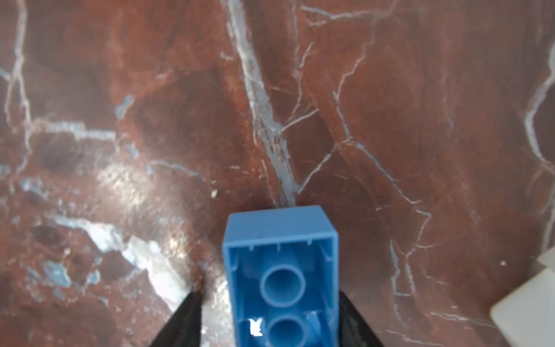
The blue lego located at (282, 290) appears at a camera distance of 8 cm.
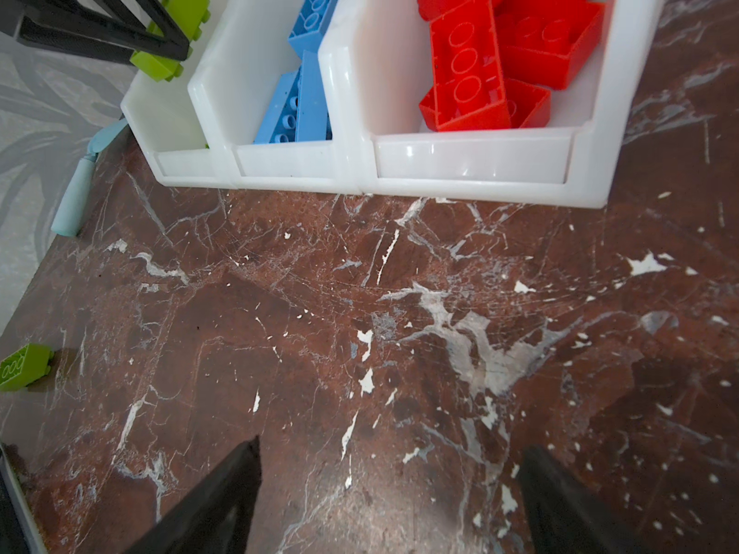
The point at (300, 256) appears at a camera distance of 23 cm.
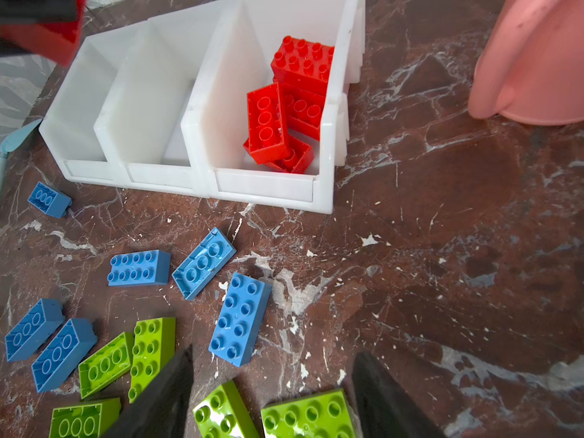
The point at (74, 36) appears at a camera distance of 13 cm.
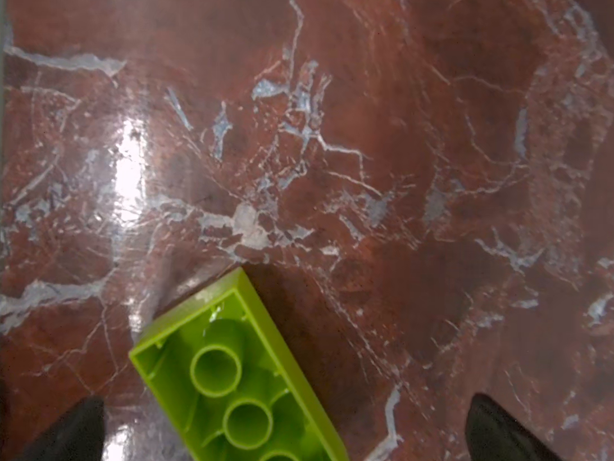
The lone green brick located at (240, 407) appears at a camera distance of 10 cm.
